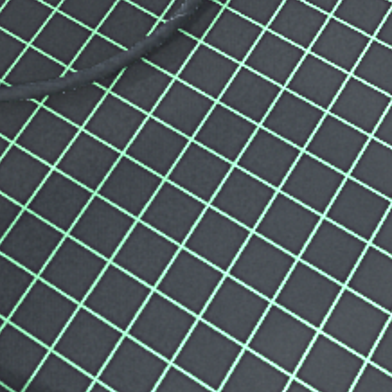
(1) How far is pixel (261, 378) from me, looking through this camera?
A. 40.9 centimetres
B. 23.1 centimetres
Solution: B
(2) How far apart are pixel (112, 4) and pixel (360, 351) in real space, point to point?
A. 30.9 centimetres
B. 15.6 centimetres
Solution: B
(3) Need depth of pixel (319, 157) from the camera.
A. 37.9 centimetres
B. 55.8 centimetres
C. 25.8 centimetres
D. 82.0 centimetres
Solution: C
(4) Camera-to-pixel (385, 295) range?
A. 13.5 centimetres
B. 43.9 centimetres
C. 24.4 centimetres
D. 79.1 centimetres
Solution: C
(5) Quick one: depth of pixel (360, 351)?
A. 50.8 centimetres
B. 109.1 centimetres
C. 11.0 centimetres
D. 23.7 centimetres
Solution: D
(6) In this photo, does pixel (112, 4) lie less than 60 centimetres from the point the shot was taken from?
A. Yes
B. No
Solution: A
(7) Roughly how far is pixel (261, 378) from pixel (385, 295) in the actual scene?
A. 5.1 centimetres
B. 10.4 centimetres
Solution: A
